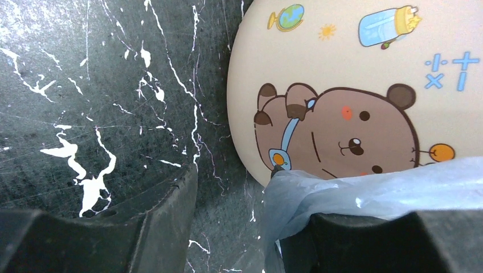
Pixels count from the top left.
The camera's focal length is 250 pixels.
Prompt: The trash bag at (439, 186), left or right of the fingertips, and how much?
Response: right 0.070 m

